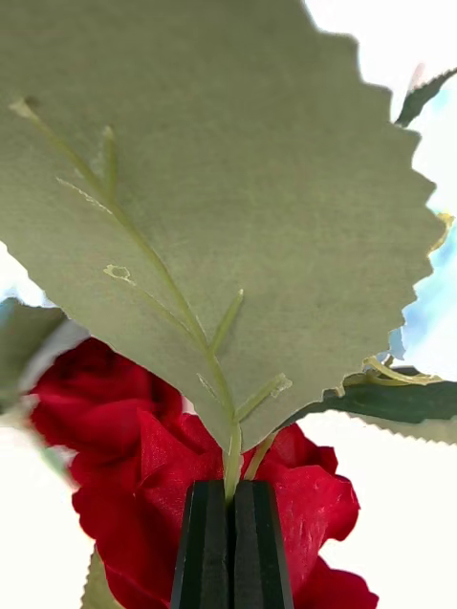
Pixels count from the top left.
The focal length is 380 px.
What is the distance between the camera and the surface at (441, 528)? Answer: approx. 8.4 inches
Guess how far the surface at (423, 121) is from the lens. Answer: approx. 7.8 inches
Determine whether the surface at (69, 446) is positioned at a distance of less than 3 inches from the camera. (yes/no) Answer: no
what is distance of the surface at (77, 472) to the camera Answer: approx. 7.7 inches
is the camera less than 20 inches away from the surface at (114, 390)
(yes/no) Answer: yes
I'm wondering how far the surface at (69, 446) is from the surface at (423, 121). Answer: approx. 9.8 inches
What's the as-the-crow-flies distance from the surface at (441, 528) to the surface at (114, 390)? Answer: approx. 7.9 inches
